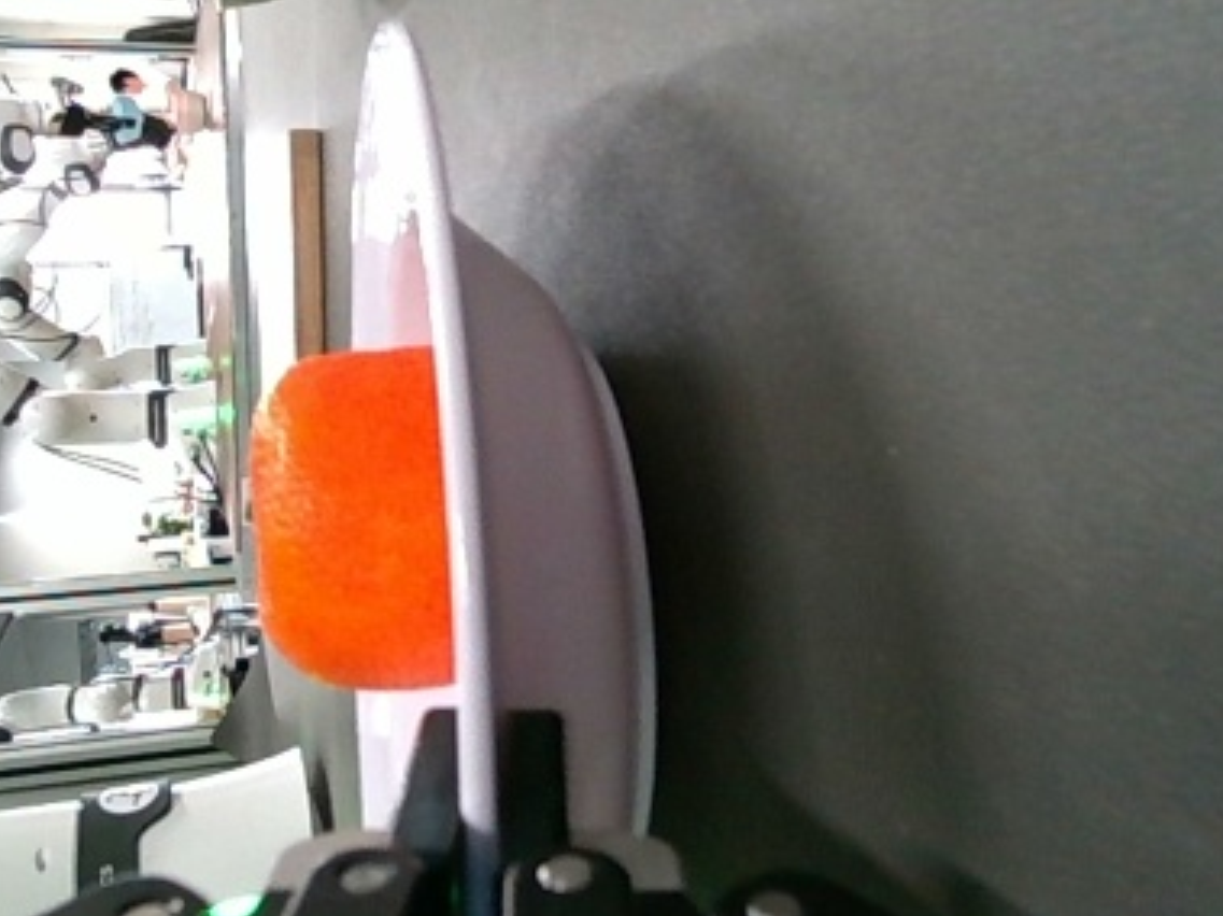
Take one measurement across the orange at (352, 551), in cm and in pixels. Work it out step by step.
Actual size ≈ 6.2 cm
Edge pixels: (338, 351), (362, 692)
Size in the image = √((362 - 338)² + (692 - 351)²) = 342 px
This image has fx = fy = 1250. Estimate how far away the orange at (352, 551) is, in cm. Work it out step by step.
Distance = focal length · actual size / size in the image = 1250 · 6.2 / 342 = 22.7 cm
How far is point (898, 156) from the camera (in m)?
0.135
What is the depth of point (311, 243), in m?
0.668
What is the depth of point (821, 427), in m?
0.152
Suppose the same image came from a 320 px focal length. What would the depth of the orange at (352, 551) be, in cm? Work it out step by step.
Distance = focal length · actual size / size in the image = 320 · 6.2 / 342 = 5.8 cm
